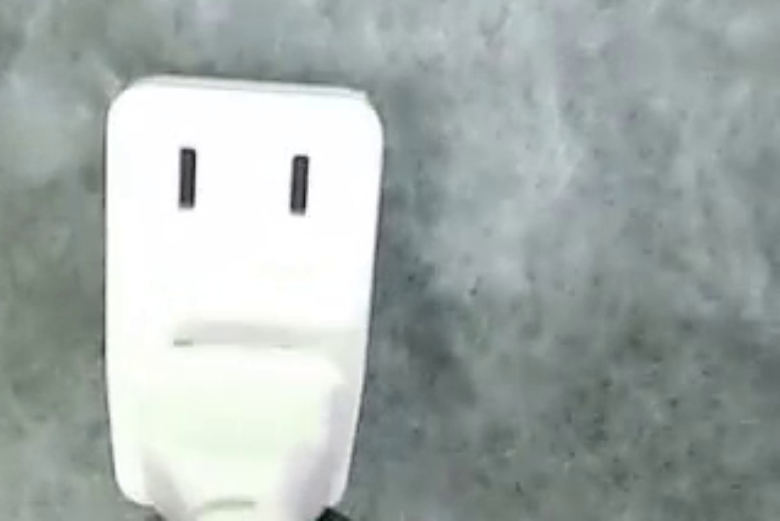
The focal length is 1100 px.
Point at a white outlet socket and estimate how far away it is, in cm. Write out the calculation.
Location: (240, 184)
Opposite edges: (108, 291), (370, 291)
Span in pixels = 370 − 108 = 262 px
Physical span ≈ 2.8 cm
Distance = focal length × physical span ÷ span in pixels = 1100 × 2.8 ÷ 262 = 11.8 cm
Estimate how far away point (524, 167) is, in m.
0.14
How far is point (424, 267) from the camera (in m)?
0.14
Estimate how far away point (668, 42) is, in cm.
13.8
